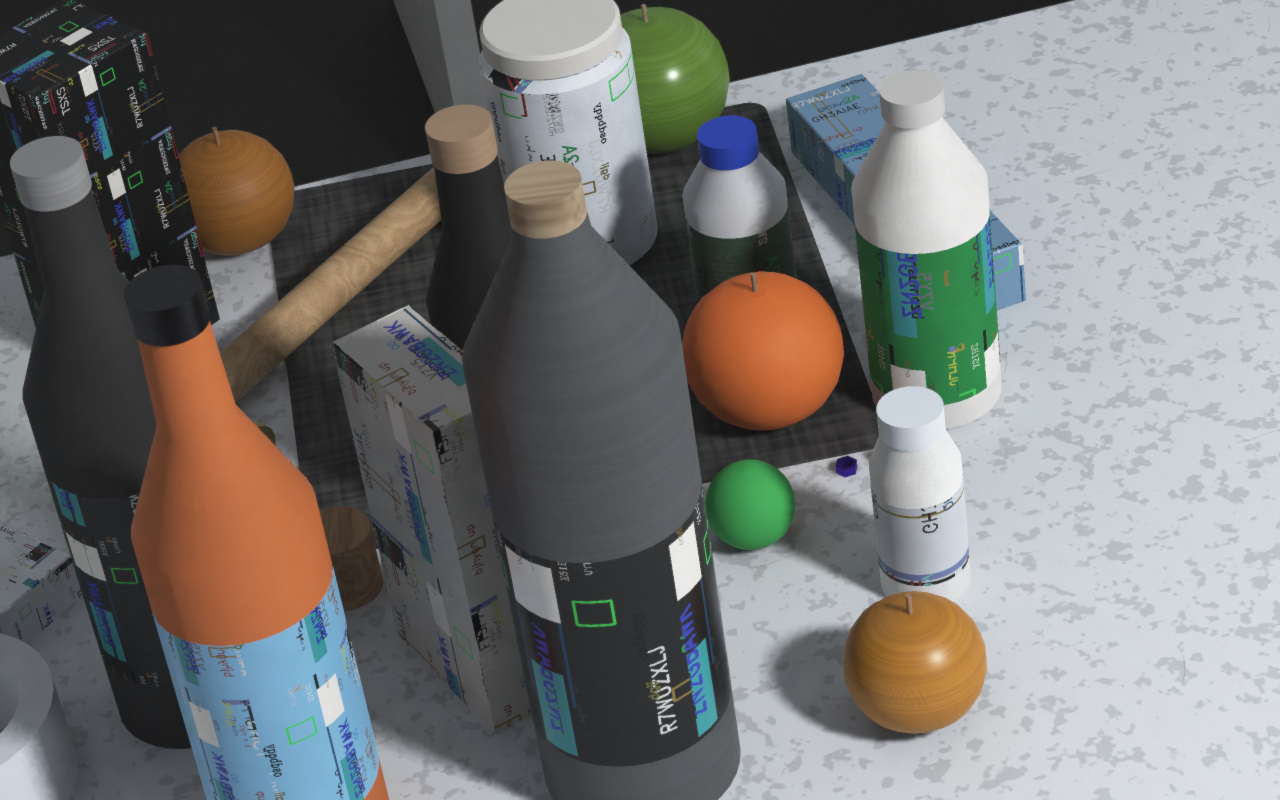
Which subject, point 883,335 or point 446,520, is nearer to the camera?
point 446,520

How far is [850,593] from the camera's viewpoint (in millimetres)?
1481

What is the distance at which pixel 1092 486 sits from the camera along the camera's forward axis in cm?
152.0

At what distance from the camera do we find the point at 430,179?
1753mm

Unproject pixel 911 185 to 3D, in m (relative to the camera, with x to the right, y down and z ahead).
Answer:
(0.127, -0.100, 1.488)

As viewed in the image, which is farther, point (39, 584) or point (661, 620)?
point (39, 584)

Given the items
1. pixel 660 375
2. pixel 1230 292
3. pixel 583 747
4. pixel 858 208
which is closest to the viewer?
pixel 660 375

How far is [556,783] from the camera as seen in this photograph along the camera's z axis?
1384 mm

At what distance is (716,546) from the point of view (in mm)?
1519

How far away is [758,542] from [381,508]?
185mm

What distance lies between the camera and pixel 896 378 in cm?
155.5

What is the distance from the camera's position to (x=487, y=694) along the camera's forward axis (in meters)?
1.42

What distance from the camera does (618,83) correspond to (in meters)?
1.64

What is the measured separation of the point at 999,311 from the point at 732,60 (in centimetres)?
161.4

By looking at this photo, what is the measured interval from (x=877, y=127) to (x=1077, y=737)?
17.65 inches

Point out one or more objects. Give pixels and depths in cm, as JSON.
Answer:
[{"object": "nut", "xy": [844, 469], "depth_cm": 154.5}]

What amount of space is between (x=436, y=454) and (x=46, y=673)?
23.0 centimetres

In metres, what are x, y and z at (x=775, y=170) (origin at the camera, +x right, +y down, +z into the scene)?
(0.069, -0.116, 1.608)
